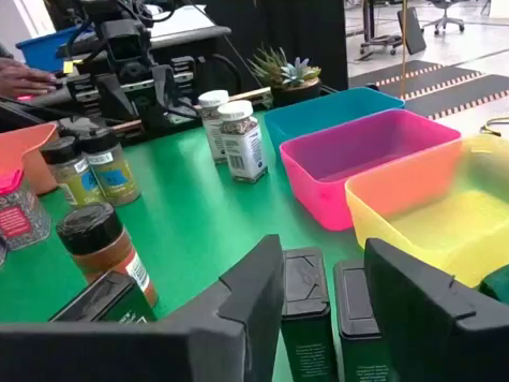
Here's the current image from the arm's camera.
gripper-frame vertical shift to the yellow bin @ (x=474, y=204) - down: 4 inches
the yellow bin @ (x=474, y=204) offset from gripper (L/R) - right: 7 inches
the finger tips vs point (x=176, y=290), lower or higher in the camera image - higher
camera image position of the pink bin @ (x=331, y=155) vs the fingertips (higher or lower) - higher
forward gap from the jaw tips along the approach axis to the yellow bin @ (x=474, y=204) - 10 inches
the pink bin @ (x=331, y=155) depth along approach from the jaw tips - 14 inches
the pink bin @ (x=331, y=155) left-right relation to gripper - right
